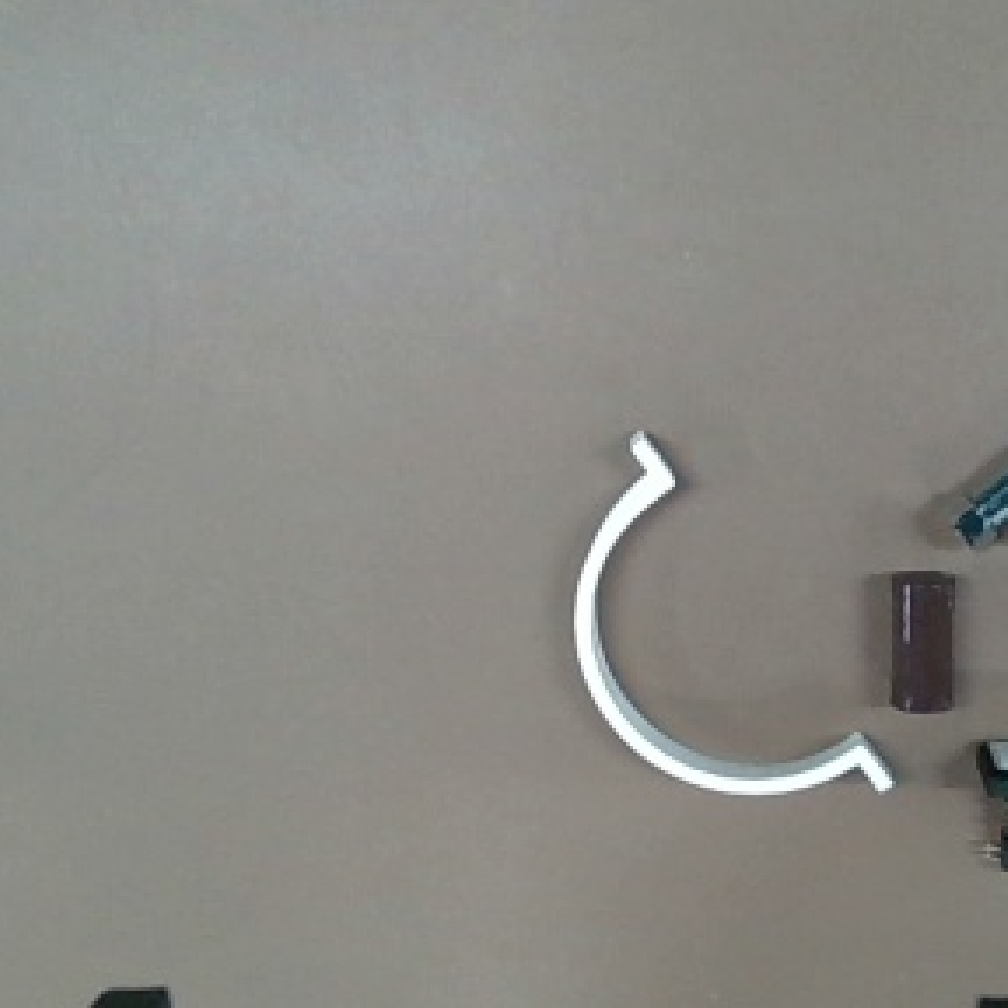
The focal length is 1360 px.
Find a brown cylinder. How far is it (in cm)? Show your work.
Location: (922, 596)
Opposite edges: (922, 572), (922, 712)
Apparent span = 712 - 572 = 140 px
Actual span ≈ 6.4 cm
Distance = focal length · actual span / apparent span = 1360 · 6.4 / 140 = 62.2 cm
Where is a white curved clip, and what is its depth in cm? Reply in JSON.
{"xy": [705, 771], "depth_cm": 63.6}
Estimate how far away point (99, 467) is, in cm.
64.4
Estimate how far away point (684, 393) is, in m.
0.622
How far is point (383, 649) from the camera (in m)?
0.652
